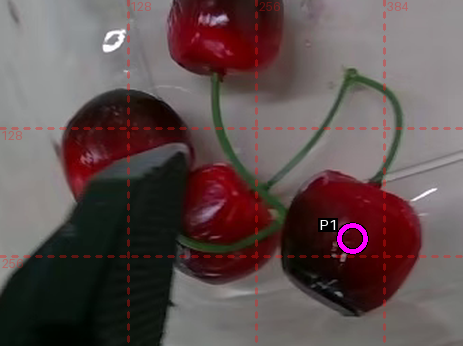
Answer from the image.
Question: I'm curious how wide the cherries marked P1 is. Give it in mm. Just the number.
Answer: 31

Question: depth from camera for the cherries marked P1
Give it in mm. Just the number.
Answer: 113

